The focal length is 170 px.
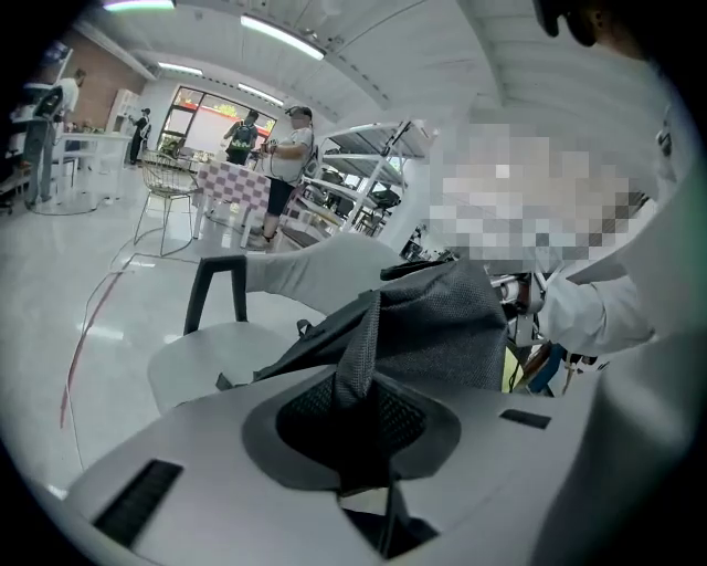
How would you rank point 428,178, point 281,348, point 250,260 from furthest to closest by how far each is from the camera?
point 428,178 > point 281,348 > point 250,260

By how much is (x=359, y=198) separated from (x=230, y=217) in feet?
6.324

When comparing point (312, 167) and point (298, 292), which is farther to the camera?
point (312, 167)

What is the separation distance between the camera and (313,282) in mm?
485

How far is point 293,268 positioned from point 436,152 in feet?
6.295

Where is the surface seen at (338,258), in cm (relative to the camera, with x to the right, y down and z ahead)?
(-3.5, -7.3, 47.3)

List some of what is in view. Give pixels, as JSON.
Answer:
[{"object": "dark cloth", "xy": [426, 320]}]

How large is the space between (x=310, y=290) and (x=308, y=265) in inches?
2.91

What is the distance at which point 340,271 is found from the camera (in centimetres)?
47.6

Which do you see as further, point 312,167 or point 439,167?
point 312,167

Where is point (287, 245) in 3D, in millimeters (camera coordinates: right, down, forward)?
(-587, -353, 1481)

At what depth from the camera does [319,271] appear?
1.568ft

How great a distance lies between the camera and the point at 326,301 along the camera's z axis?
0.499 m

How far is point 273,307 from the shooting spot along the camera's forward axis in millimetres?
581

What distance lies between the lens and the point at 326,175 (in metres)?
2.394

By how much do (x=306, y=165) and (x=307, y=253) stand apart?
5.316ft

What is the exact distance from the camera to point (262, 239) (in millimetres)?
1889

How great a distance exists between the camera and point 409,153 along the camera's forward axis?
1.712 m
